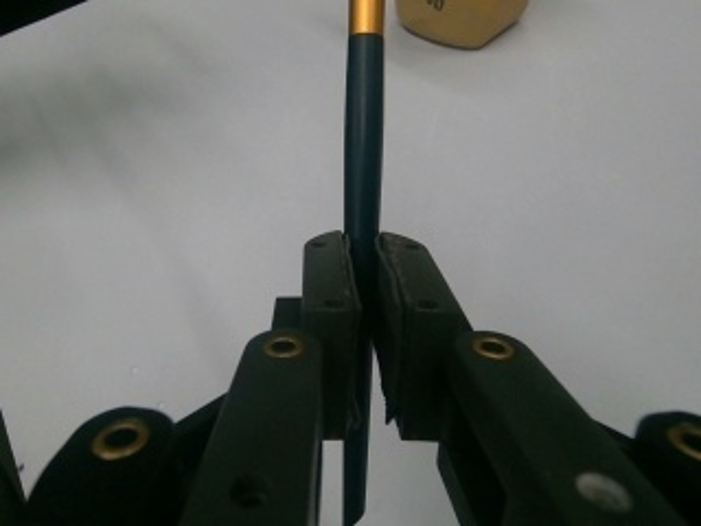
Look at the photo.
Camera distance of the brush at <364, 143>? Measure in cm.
8.2 centimetres, roughly.
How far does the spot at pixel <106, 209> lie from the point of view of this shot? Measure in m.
Its depth is about 0.253 metres.
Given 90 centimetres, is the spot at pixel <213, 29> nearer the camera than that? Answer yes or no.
Yes.
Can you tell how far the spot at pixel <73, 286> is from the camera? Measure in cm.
About 22.3 centimetres.
